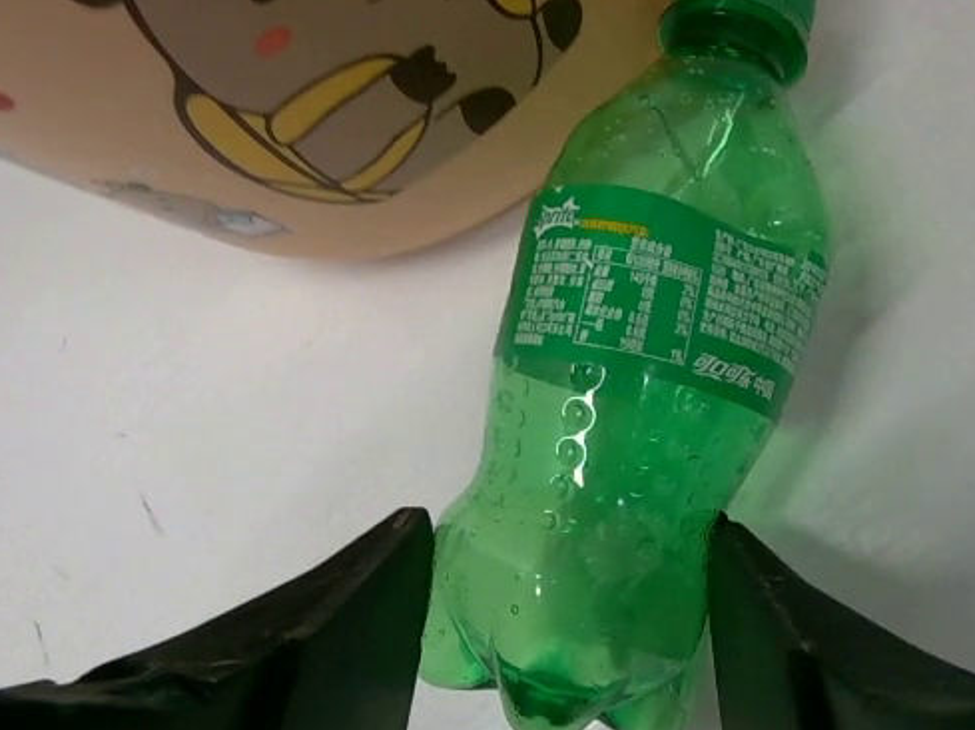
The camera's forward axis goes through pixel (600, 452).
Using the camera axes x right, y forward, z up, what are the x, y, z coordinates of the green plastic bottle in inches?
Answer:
(0.2, 5.1, 0.2)
